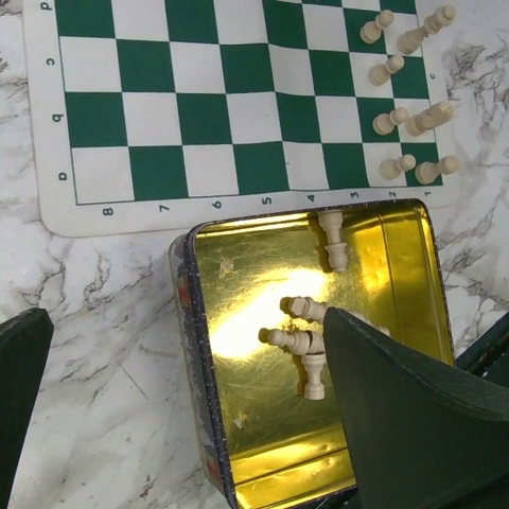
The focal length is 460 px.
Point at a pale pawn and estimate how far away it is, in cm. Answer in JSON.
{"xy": [392, 167], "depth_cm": 35.5}
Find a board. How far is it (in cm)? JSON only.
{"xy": [208, 103], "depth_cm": 32.3}
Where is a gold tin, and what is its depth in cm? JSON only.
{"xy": [248, 262], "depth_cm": 31.9}
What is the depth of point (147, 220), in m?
0.303
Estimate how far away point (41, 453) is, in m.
0.273
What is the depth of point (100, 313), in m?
0.290
